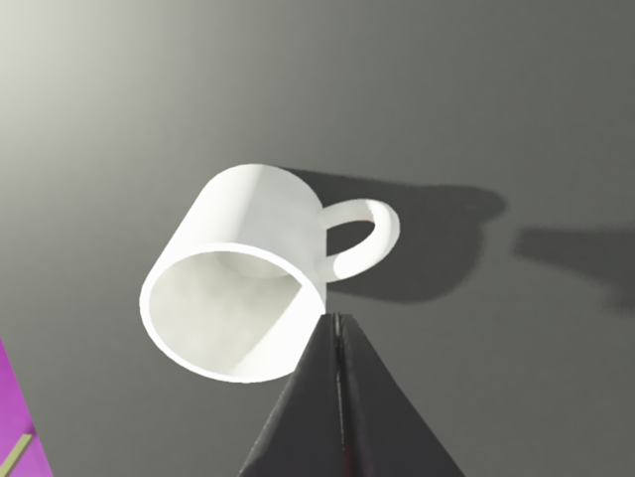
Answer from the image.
The gripper needs to line up with the mug; what side-to-side move does that take? In mm, please. left: 44
Forward distance along the gripper's axis, fingertips to the mug? In mm, please. Digits only. 72
How far ahead, along the approach direction, is the spot at x=585, y=159 from the gripper fingers? In mm, please. Digits only. 85
In the image, to point at the spot at x=585, y=159, up or down for the end effector? up
